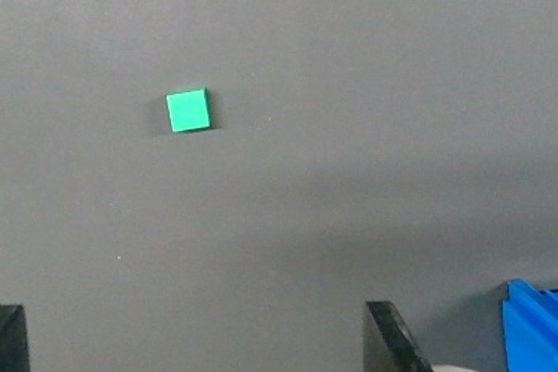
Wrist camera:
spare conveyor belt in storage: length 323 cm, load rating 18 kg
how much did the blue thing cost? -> Can't tell from the photo.
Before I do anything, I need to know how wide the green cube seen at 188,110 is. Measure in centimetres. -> 4.1 cm
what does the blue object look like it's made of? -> It looks like it's made of plastic.
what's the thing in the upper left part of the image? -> It's a small green cube.
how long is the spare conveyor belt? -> 323 cm
